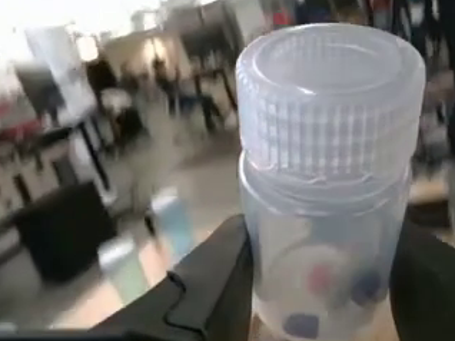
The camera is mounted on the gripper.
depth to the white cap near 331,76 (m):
0.077
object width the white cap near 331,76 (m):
0.030
